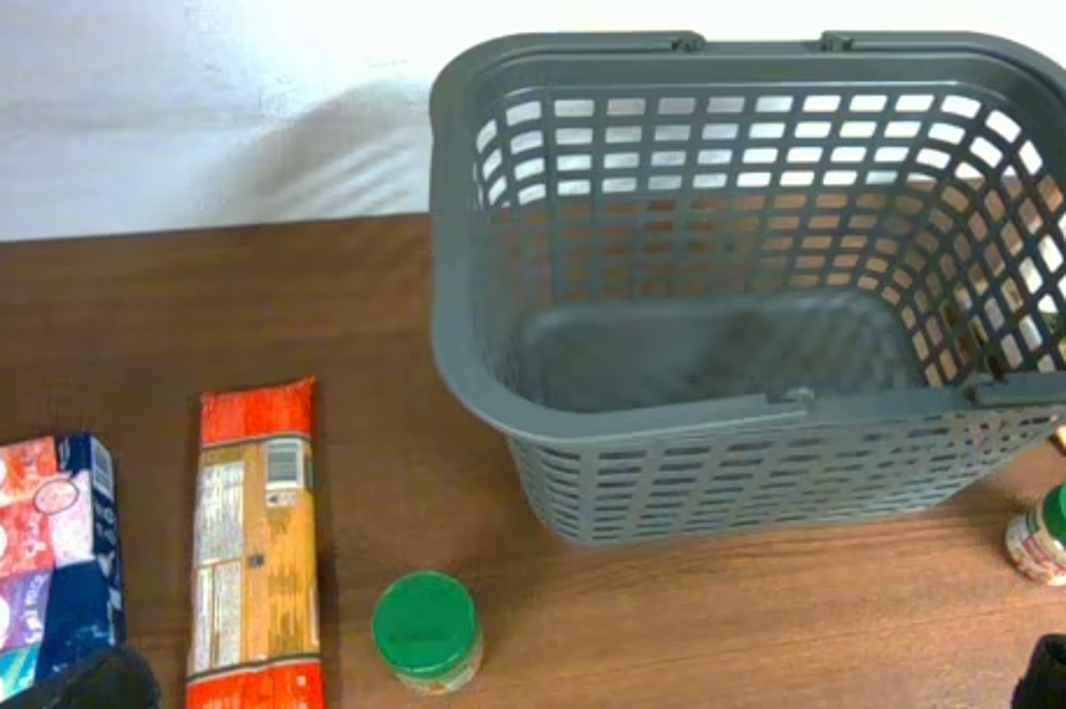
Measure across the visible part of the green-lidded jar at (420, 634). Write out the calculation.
Physical size ≈ 6.3 cm
Edge pixels: (378, 645), (477, 621)
Size in pixels = √((477 − 378)² + (645 − 621)²) = 102 px
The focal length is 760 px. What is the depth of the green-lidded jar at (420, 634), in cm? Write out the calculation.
Depth = focal length × physical size / size in pixels = 760 × 6.3 / 102 = 46.9 cm
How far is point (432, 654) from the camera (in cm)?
47.7
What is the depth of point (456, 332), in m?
0.363
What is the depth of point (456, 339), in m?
0.361
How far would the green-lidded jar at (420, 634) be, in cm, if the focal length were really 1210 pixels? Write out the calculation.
Depth = focal length × physical size / size in pixels = 1210 × 6.3 / 102 = 74.7 cm
